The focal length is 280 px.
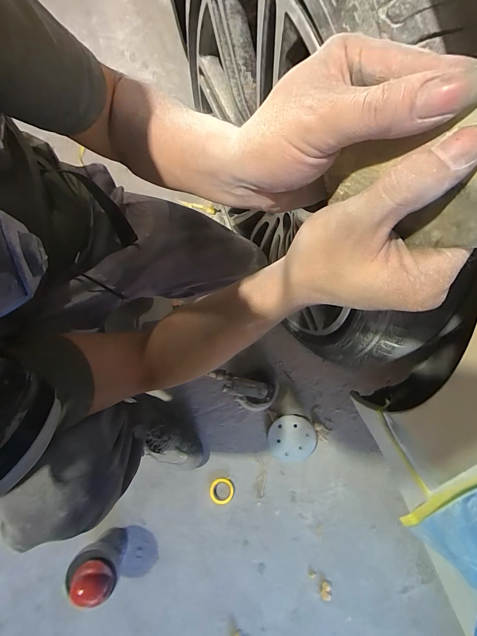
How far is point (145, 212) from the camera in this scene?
0.493 m

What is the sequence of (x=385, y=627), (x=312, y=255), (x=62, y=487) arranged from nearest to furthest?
(x=312, y=255)
(x=62, y=487)
(x=385, y=627)

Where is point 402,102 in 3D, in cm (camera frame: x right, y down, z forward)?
(6.9, -9.0, 11.8)

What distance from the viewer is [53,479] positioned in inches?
9.86

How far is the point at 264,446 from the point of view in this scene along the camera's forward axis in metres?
0.714

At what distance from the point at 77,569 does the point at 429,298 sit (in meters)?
0.794

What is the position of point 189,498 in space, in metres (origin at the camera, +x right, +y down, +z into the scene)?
(-0.118, 0.437, 0.677)

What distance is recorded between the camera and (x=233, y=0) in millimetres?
324

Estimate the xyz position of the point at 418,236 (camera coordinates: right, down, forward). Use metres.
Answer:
(0.096, -0.043, 0.150)

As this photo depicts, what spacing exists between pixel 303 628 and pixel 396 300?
836 mm

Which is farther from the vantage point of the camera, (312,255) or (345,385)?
(345,385)

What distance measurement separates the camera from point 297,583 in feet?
2.105

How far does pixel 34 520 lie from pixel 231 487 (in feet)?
1.712

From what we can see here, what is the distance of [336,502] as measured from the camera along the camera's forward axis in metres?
0.680

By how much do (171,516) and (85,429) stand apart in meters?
0.536

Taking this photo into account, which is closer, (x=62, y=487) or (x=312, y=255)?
(x=312, y=255)

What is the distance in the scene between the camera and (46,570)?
65.7 centimetres

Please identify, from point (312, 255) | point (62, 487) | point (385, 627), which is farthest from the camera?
point (385, 627)

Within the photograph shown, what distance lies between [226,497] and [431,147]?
0.768 m

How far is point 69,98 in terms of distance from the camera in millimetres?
242

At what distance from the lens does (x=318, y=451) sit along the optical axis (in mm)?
717

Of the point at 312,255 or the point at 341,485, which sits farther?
the point at 341,485

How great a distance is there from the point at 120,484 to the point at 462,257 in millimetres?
381
